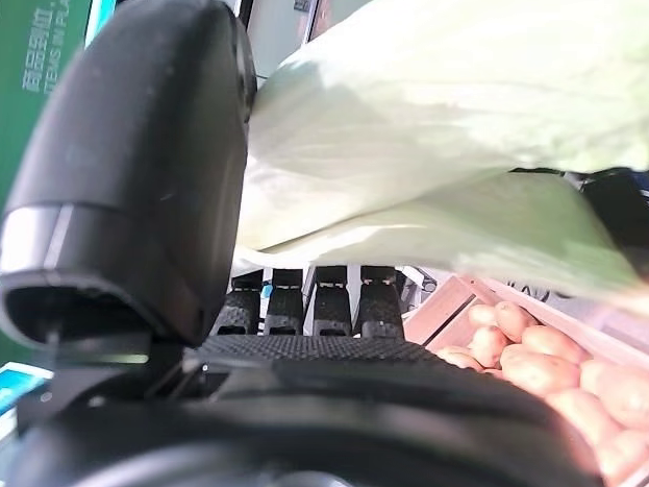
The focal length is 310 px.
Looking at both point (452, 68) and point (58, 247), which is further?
point (452, 68)

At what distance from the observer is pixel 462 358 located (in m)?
0.585

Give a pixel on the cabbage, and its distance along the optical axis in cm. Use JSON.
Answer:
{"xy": [431, 128], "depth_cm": 9.6}

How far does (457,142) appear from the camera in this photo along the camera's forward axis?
0.317 ft

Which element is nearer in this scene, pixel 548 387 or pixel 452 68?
pixel 452 68

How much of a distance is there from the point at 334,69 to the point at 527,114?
5.5 centimetres

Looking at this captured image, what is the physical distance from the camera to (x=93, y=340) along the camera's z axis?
0.050 metres

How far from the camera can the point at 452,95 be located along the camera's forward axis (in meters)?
0.092

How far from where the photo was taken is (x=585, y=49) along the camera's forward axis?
8.5 cm

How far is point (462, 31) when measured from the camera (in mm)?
89

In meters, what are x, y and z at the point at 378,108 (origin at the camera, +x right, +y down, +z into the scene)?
(0.015, -0.039, 0.094)

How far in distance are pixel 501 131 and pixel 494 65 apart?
1.8cm

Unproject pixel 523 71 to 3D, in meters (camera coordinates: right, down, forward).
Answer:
(0.052, -0.045, 0.089)

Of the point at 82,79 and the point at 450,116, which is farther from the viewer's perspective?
the point at 450,116

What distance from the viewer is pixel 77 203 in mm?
44

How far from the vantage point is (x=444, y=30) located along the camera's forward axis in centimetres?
8.9

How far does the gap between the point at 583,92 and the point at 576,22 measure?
0.056 ft

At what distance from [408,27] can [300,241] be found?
0.072m
